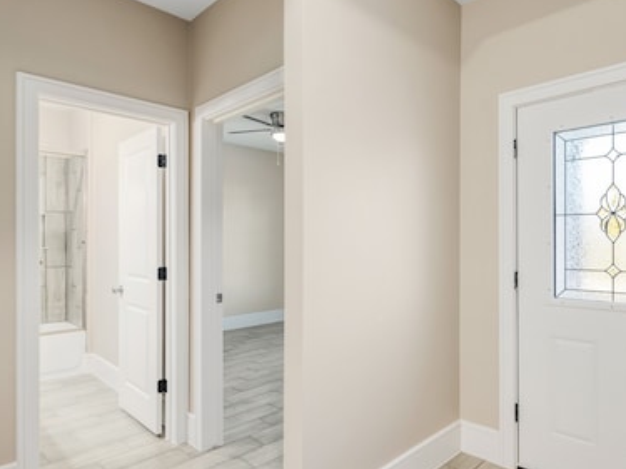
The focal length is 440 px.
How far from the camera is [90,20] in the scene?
2.58m

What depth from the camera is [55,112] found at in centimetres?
445

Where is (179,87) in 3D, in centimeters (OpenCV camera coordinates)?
(-86, -95, 292)

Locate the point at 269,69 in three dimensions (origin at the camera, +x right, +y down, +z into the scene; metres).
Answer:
(-0.23, -0.89, 2.41)

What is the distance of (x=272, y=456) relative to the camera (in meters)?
2.64

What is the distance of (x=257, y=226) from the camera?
701 centimetres

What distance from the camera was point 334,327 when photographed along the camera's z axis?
191cm

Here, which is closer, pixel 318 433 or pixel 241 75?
pixel 318 433

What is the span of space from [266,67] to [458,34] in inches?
46.8

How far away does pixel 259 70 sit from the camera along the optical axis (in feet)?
8.09

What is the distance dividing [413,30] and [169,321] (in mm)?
2267

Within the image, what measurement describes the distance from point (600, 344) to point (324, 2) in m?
2.05

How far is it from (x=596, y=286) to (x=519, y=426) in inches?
34.8

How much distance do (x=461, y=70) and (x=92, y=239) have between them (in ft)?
11.6

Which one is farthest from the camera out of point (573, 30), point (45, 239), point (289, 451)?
point (45, 239)

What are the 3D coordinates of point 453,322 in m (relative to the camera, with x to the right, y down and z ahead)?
(0.84, 0.53, 2.60)

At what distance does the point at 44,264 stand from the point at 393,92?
15.6 feet

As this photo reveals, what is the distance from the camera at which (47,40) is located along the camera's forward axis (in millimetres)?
2419

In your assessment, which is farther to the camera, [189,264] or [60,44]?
[189,264]

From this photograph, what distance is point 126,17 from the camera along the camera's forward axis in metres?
2.72

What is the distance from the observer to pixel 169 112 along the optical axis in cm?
287

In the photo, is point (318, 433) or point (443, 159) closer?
point (318, 433)

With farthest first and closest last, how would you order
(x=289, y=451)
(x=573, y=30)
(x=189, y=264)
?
(x=189, y=264)
(x=573, y=30)
(x=289, y=451)
